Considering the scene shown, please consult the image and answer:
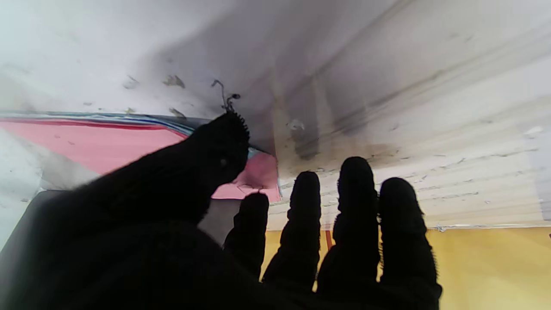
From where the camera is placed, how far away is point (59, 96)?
98 millimetres

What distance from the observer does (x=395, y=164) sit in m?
0.150

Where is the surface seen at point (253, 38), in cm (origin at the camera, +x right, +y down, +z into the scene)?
(-0.6, -3.5, 6.8)

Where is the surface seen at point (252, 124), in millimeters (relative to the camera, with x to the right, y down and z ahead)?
(-10, -16, 111)

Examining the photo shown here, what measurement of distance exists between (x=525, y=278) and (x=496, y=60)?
50.7 centimetres

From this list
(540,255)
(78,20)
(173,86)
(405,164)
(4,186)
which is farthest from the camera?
(540,255)

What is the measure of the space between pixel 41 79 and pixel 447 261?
57.6 cm

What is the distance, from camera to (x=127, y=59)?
0.078m

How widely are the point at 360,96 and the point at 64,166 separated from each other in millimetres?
221

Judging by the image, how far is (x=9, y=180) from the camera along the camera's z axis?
228mm

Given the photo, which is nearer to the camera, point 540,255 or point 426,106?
point 426,106

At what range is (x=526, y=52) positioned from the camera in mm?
68

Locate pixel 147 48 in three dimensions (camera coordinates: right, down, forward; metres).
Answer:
(-0.040, -0.034, 0.073)

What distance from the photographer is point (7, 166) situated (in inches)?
7.42

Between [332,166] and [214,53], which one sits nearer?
[214,53]

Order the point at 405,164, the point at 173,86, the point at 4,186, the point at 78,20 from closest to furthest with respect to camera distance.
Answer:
the point at 78,20 → the point at 173,86 → the point at 405,164 → the point at 4,186

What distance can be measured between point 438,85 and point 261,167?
0.340 feet

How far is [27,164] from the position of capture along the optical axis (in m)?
0.182

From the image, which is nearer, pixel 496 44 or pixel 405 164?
pixel 496 44

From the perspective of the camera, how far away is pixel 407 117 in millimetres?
101

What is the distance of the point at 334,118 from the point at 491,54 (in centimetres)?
5.4

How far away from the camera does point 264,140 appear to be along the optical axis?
4.95 inches
